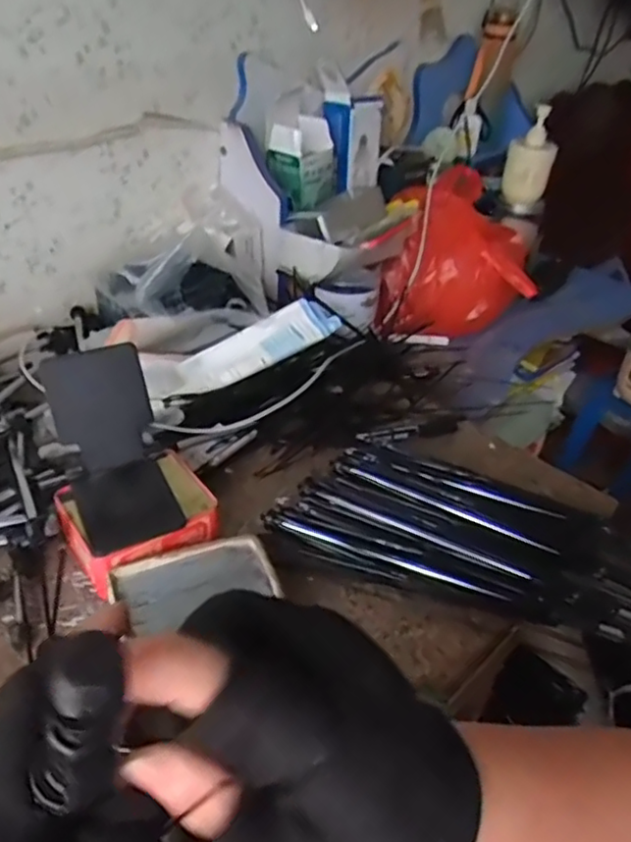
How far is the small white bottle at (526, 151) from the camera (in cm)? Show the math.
Edge pixels: (549, 105), (515, 211)
True span ≈ 19.1 cm
Apparent span = √((549 − 515)² + (211 − 105)²) = 111 px
Focal length ≈ 630 px
Depth = focal length × true span / apparent span = 630 × 19.1 / 111 = 108.4 cm
